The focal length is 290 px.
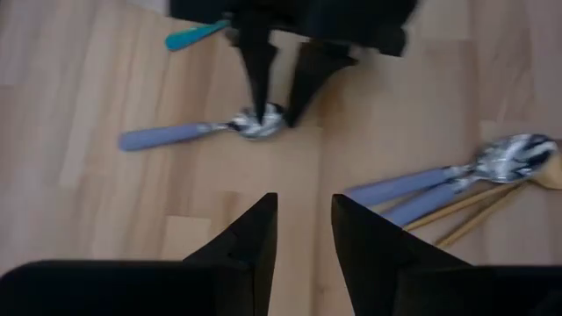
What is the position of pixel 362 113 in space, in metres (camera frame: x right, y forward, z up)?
(0.073, 0.263, 0.044)

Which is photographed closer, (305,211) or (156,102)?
(305,211)

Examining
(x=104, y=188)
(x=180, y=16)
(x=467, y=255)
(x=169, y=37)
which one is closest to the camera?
(x=180, y=16)

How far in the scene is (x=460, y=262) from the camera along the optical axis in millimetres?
61

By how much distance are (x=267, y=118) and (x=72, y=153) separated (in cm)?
20.1

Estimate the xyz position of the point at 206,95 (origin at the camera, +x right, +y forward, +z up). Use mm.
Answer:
(-75, 281, 65)

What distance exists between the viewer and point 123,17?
310 millimetres

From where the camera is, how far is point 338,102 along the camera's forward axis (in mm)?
268

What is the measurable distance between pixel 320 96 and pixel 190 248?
0.606 ft

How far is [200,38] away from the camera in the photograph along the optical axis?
294 mm

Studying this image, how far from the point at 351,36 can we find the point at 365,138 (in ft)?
0.38

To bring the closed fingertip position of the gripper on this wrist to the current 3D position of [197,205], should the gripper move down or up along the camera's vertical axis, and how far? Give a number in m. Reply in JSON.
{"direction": "down", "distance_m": 0.022}

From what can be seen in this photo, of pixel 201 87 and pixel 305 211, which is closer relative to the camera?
pixel 305 211

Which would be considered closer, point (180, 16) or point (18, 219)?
point (180, 16)

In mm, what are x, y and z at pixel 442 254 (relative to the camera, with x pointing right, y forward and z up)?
(35, 63, -21)

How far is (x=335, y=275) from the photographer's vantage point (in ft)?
0.78

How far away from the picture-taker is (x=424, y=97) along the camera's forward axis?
261 millimetres

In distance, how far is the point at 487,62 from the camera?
262 millimetres

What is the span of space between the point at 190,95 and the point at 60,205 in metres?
0.17

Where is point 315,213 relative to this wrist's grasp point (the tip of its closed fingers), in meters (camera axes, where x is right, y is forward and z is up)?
(0.019, 0.140, -0.027)

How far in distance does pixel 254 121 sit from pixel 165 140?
0.288 ft

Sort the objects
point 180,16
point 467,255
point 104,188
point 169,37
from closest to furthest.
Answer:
point 180,16, point 467,255, point 104,188, point 169,37

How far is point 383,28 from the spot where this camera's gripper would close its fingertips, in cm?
11.7

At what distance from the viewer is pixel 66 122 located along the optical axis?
29.1 centimetres

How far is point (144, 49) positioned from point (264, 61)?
0.17 m

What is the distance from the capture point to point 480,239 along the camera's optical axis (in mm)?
233

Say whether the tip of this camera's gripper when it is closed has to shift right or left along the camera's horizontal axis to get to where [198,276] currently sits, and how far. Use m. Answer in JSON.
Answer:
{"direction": "left", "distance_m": 0.020}
